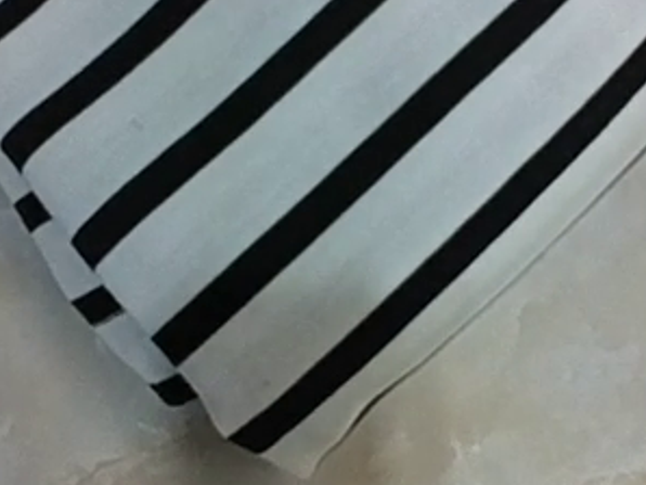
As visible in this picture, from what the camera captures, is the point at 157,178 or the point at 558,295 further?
the point at 558,295

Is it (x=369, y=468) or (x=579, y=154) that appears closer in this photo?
(x=579, y=154)

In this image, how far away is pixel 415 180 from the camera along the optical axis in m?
0.104

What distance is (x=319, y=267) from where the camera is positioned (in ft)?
0.342

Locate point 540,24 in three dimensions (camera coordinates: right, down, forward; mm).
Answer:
(32, -32, 103)

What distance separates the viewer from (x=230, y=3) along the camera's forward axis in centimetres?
10.3

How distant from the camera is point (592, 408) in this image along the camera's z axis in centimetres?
13.5

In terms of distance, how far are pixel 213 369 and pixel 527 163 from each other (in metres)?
0.055

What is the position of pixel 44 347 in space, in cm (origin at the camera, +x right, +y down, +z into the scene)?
(-5.1, 2.0, 12.8)

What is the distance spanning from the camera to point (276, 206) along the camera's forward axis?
0.104m

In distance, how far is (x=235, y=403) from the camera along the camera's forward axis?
0.106 metres

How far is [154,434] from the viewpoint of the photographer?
129mm

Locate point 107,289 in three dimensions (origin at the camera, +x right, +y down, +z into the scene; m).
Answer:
(-0.031, 0.007, 0.105)

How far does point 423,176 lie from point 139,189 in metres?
0.041

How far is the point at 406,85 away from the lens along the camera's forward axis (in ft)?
0.338

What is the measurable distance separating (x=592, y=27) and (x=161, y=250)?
0.237ft

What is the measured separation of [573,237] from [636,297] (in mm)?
18

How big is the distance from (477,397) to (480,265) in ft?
0.121

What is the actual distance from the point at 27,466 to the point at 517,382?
0.305ft

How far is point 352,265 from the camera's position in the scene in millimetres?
105

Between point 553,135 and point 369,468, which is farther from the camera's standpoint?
point 369,468
